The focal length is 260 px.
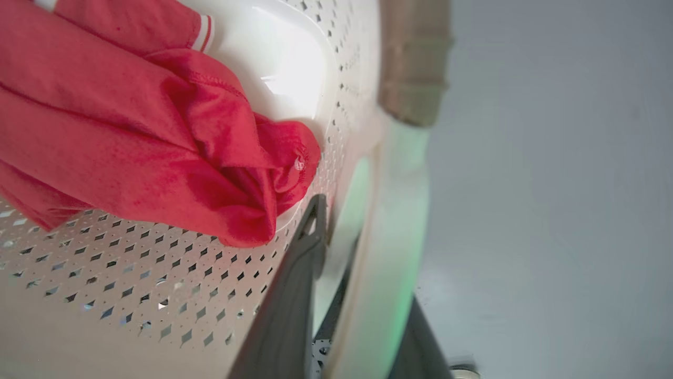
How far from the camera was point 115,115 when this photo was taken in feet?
0.549

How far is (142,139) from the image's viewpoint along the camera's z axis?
6.69 inches

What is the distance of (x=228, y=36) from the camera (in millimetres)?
192

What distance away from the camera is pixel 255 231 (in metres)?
0.192

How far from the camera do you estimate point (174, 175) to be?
0.566 ft

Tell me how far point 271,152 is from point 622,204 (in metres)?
0.497

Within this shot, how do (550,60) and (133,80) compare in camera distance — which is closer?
(133,80)

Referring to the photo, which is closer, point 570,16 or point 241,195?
point 241,195

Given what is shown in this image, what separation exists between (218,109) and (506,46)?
1.202ft

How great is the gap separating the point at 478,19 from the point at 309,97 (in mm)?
276

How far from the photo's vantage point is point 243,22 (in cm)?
18.8

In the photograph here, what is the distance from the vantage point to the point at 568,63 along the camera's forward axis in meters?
0.330

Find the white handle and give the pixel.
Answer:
[389, 236]

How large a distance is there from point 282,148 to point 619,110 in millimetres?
460

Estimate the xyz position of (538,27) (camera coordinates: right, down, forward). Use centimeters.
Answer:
(26.3, -20.6, 32.3)

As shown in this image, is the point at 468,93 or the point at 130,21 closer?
the point at 130,21

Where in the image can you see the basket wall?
(131, 273)

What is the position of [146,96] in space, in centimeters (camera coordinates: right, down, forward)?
(-12.4, -5.9, 16.7)

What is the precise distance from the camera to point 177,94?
0.587 feet
